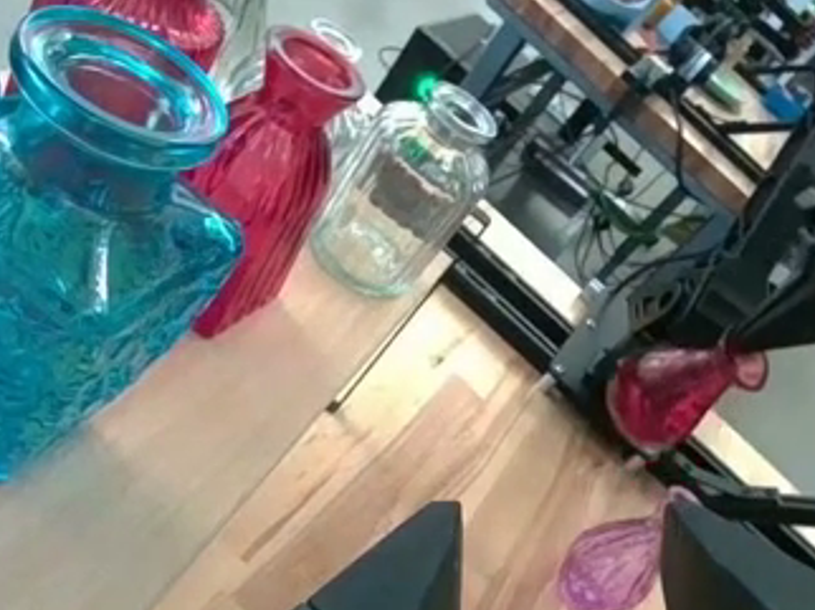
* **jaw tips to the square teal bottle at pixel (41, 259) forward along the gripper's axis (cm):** 9.1
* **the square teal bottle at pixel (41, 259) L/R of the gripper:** left
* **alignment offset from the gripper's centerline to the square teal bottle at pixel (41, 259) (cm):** 11.6 left, then 2.1 up
